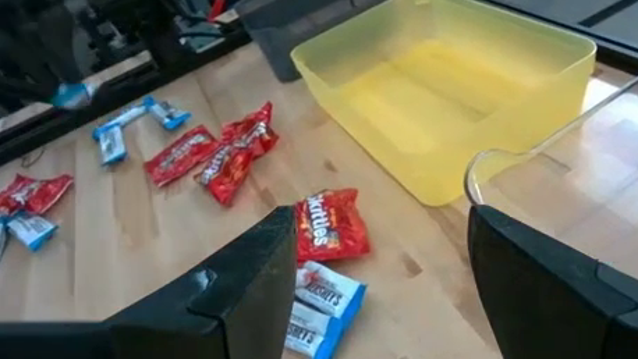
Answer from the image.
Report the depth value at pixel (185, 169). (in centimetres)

46.2 cm from the camera.

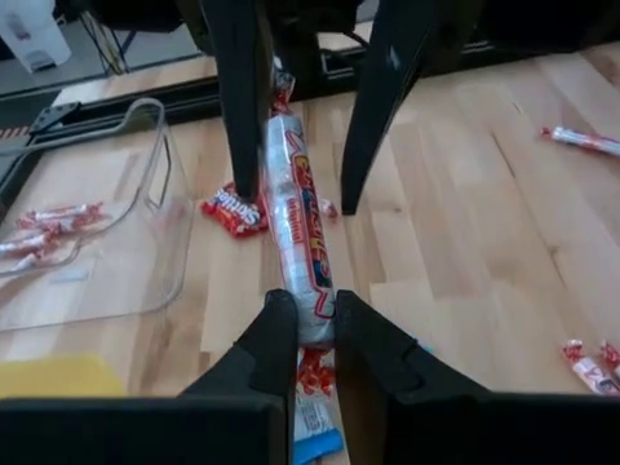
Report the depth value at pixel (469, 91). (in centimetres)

47.1 cm from the camera.

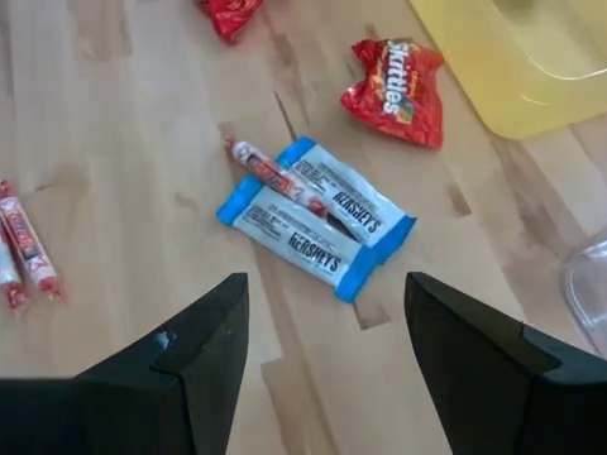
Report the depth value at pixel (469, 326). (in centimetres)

7.6 cm from the camera.

